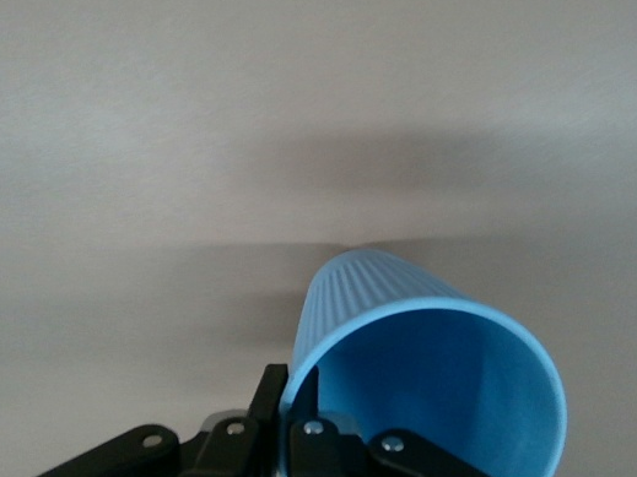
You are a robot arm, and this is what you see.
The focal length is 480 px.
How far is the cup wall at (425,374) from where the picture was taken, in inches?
about 8.3 in
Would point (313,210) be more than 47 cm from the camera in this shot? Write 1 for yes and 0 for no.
0
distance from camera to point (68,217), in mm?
about 235 mm
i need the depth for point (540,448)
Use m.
about 0.143 m
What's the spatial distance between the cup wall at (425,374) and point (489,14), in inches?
about 6.9 in
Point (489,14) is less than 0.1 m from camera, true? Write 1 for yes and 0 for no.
0
